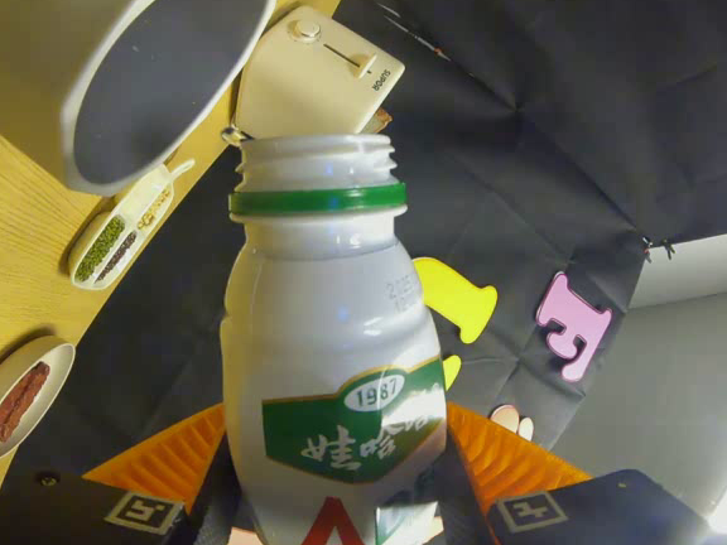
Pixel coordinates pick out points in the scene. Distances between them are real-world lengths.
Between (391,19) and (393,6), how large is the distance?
0.048m

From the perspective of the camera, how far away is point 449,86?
108.9cm

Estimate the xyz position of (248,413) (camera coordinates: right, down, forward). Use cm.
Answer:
(-2.6, 3.8, 8.9)

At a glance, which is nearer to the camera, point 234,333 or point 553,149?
point 234,333

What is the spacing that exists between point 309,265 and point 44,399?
0.518m

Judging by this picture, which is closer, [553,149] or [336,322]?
[336,322]

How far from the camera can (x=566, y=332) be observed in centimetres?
126.2

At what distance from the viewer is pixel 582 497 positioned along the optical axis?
0.225 feet

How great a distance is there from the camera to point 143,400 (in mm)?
756

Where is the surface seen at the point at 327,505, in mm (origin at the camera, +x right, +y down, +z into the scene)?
(-8, 68, 89)

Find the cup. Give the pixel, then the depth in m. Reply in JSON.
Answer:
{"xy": [94, 47], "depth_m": 0.070}

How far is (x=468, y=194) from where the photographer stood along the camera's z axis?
1151mm

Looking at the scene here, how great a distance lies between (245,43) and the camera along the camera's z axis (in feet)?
0.520

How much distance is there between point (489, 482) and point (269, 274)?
79mm

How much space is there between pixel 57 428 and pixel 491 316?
116.3 centimetres

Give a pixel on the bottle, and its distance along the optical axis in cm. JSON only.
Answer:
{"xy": [333, 361], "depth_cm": 8.4}

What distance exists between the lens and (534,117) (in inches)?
44.27

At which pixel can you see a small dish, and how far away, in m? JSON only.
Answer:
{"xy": [18, 396], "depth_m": 0.309}

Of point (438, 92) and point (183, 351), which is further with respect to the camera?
point (438, 92)

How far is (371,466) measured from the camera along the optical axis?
0.088 meters
